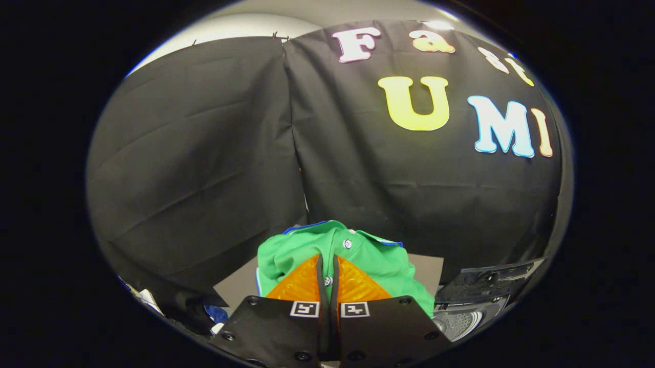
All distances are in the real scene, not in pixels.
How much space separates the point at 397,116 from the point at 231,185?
81.2 cm

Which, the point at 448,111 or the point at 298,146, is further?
the point at 298,146

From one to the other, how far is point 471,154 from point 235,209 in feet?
3.614

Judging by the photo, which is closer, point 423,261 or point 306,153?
point 423,261

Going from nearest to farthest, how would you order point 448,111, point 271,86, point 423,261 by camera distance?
point 423,261
point 448,111
point 271,86

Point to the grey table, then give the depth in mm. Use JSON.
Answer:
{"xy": [240, 289], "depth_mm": 239}

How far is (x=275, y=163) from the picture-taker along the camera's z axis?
0.774 meters

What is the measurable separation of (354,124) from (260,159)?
1.546 feet

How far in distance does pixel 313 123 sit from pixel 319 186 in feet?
1.223

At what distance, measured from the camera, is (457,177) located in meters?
0.592

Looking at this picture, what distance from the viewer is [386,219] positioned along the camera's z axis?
2.788ft

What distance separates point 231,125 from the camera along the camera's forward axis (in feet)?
1.956

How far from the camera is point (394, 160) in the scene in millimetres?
709

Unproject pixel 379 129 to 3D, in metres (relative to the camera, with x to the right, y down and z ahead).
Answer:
(0.211, -0.314, 0.675)

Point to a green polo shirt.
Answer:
[368, 255]

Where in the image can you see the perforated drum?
[458, 323]

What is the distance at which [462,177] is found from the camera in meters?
0.578

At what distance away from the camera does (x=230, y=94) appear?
1.787ft

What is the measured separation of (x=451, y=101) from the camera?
47.6cm

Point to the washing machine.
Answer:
(476, 302)

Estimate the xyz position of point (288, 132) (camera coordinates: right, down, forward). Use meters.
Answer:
(-0.217, -0.340, 0.781)
